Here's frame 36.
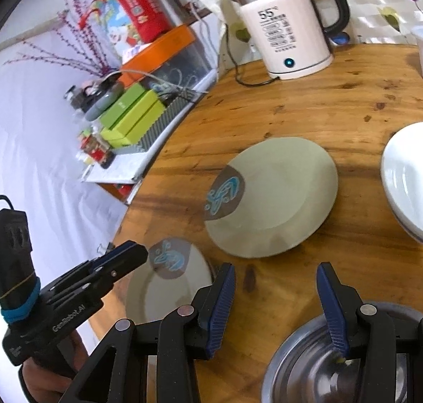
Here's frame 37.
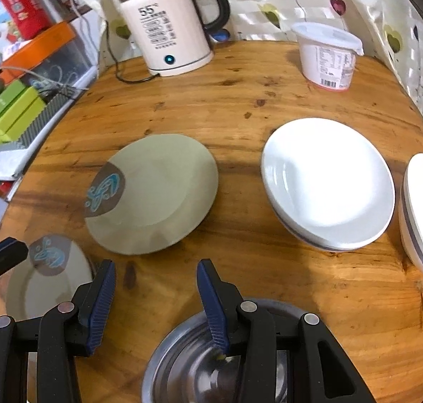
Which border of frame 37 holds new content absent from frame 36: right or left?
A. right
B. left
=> A. right
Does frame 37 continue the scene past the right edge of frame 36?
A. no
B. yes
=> B. yes
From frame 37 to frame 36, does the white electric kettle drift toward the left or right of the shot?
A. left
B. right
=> B. right
